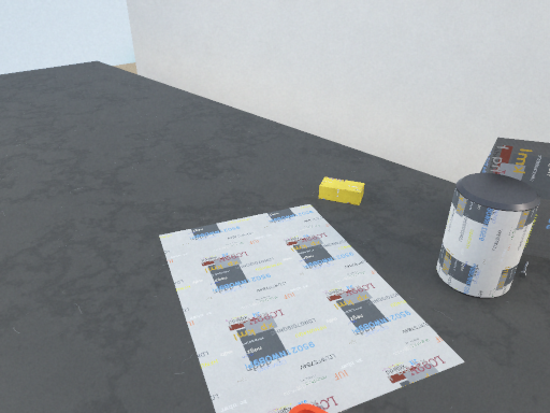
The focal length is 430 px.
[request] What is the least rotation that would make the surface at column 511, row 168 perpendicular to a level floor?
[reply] Approx. 0 degrees.
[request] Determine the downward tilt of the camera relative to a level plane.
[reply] Approx. 30 degrees.
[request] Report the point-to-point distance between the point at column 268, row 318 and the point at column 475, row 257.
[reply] Approx. 8.2 inches.
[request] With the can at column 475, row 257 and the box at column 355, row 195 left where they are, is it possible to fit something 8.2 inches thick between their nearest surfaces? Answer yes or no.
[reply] No.
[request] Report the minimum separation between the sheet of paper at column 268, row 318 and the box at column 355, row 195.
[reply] Approx. 0.8 inches.
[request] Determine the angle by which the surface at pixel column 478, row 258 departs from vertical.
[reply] Approx. 0 degrees.
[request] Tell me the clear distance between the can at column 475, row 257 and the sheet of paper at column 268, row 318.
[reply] Approx. 2.1 inches.
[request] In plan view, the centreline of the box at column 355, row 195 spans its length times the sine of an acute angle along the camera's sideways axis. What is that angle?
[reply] Approx. 70 degrees.
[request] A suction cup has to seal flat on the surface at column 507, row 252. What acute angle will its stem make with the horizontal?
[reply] Approx. 0 degrees.
